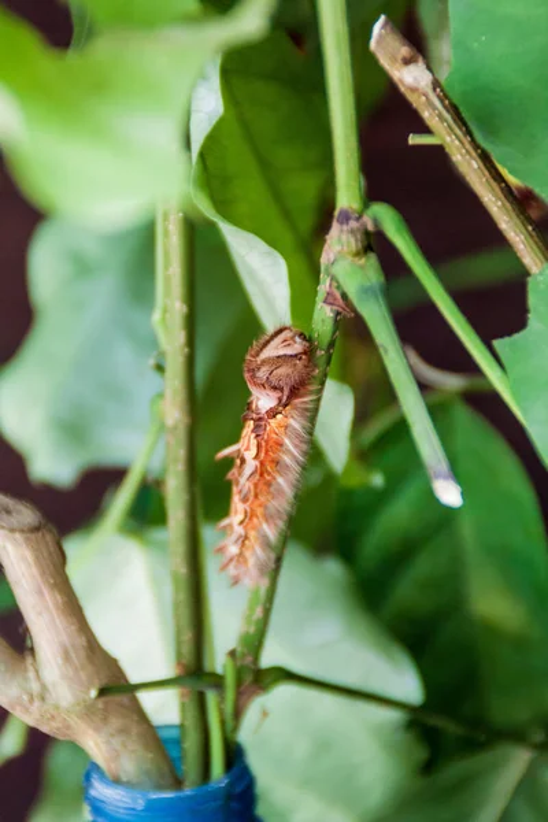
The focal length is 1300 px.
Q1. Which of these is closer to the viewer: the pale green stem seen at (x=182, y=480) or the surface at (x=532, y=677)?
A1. The pale green stem seen at (x=182, y=480)

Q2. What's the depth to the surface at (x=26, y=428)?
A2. 39.4 cm

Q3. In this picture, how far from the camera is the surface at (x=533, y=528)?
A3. 37.9 cm

